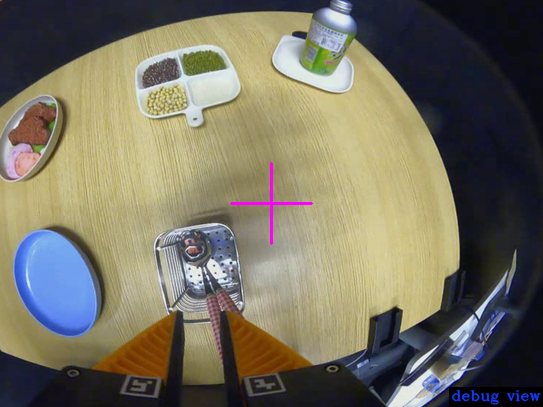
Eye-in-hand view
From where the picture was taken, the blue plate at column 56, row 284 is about 245 millimetres away.
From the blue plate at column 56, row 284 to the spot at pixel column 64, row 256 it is 64 millimetres.
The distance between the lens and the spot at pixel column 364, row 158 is 338 millimetres.
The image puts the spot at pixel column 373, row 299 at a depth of 312 millimetres.
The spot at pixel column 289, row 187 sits 316 millimetres from the camera.
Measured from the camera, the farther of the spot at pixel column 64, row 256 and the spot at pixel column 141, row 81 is the spot at pixel column 141, row 81.
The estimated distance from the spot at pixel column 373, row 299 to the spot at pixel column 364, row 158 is 236 millimetres.
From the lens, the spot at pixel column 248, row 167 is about 314 millimetres away.
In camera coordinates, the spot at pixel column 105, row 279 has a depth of 268 millimetres.
